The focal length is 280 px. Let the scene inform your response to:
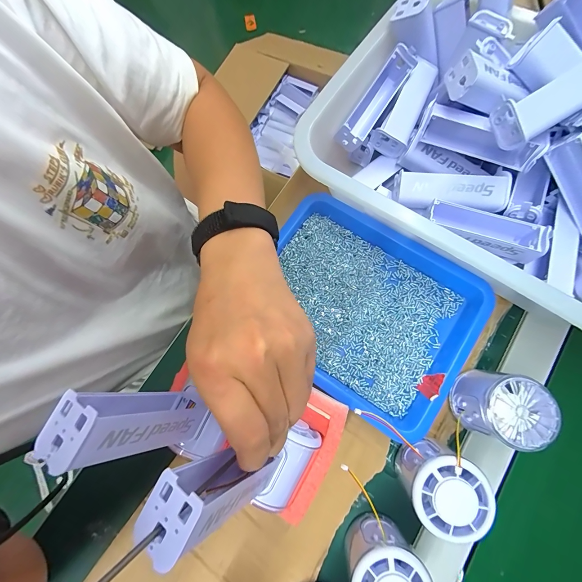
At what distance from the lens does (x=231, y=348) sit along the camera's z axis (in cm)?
14.6

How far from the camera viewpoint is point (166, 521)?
12.4 centimetres

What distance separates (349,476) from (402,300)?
0.575 ft

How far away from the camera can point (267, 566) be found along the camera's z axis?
0.25 meters

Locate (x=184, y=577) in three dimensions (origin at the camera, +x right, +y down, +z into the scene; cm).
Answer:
(-9.4, 25.3, 25.2)

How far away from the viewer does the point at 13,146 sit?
16.3cm

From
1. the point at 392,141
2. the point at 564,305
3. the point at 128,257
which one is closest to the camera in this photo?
the point at 564,305

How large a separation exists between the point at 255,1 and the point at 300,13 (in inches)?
10.95

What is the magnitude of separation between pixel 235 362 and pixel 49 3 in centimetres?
24.4

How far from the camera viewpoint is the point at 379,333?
291 mm

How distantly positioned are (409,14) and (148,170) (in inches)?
11.60

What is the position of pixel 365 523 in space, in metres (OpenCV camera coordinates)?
(0.065, 0.200, 0.246)

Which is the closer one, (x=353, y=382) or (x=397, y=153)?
(x=353, y=382)

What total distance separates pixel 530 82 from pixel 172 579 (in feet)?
1.76

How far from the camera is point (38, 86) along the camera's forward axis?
17.9 cm

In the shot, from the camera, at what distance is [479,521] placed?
206 millimetres

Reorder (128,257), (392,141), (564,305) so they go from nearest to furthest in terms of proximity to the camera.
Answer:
(564,305) < (128,257) < (392,141)

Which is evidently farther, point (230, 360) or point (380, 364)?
point (380, 364)

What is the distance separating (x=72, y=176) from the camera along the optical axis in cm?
19.5

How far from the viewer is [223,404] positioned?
14.1 cm

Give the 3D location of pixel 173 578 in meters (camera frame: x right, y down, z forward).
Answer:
(-0.104, 0.254, 0.252)

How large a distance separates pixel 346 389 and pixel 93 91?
0.32 metres

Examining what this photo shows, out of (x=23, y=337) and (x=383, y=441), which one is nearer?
(x=23, y=337)
